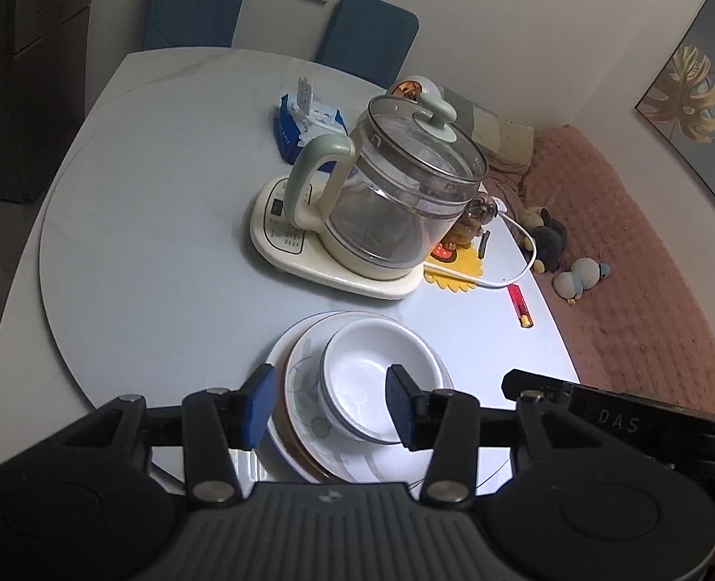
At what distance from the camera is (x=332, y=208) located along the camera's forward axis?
30.1 centimetres

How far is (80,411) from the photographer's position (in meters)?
0.182

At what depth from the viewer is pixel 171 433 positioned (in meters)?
0.084

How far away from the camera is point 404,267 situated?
337 millimetres

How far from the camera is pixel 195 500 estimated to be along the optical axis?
51mm

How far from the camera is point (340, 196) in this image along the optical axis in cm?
29.5

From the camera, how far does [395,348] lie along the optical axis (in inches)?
11.27
